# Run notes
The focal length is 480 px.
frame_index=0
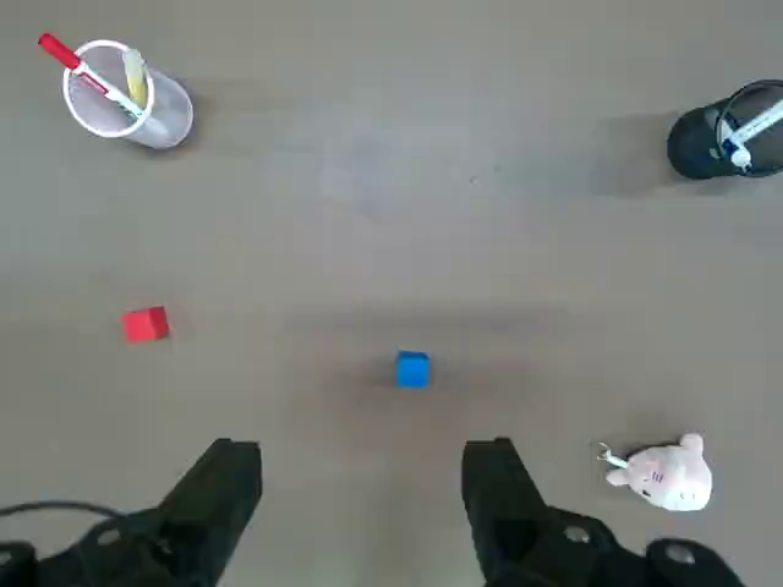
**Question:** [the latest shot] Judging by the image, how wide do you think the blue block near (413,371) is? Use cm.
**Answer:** ~4.2 centimetres

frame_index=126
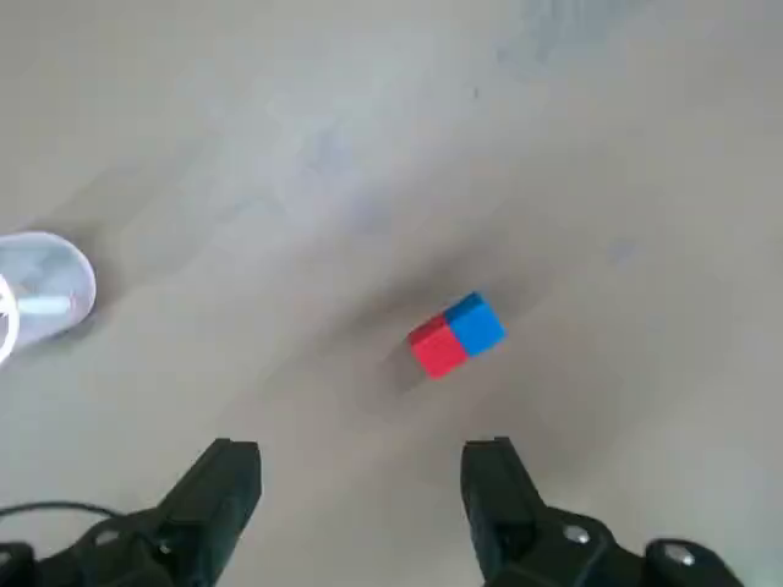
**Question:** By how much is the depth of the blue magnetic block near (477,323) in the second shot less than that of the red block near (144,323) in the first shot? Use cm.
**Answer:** 18.5 centimetres

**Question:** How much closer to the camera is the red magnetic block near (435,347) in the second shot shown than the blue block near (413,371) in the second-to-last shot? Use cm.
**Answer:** 18.8 centimetres

